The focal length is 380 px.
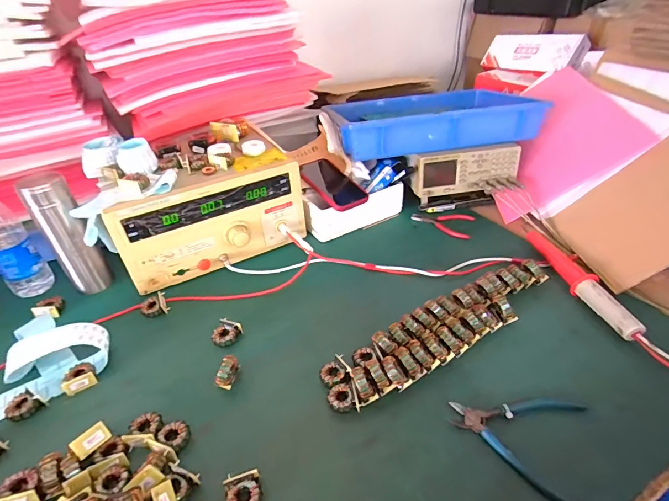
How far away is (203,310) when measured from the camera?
59.6 centimetres

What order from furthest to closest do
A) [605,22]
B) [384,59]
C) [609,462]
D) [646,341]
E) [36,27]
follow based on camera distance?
1. [384,59]
2. [605,22]
3. [36,27]
4. [646,341]
5. [609,462]

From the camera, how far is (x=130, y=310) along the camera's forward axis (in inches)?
23.50

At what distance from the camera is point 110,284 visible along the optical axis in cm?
67.5

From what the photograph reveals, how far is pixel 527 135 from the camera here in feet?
2.552

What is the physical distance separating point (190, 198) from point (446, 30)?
3.969 ft

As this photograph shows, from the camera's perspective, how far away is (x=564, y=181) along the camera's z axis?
3.378 feet

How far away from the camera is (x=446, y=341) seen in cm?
50.1

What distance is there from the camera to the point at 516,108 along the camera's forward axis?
728mm

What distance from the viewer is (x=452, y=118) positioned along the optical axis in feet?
2.326

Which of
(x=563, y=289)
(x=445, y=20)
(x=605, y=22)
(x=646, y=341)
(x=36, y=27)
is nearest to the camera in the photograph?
(x=646, y=341)

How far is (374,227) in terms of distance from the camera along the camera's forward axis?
2.545ft

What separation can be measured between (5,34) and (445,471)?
0.942 meters

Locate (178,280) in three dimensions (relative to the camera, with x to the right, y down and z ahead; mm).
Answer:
(-272, 52, 654)

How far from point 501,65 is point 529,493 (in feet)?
3.742

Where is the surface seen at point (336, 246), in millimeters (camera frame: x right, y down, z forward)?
(3, -8, 732)

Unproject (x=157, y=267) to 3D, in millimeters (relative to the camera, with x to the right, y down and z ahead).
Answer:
(-291, 29, 618)

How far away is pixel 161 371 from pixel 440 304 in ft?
1.331

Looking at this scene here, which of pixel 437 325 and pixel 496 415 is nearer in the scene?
pixel 496 415

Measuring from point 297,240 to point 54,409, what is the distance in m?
0.423

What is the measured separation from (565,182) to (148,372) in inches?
42.81

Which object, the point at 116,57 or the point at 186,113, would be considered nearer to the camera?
the point at 116,57
